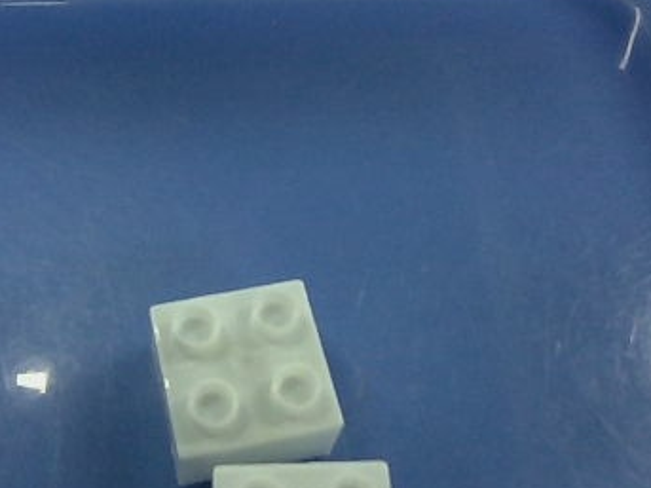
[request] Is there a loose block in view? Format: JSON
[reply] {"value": true}
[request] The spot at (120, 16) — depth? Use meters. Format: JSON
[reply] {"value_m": 0.24}
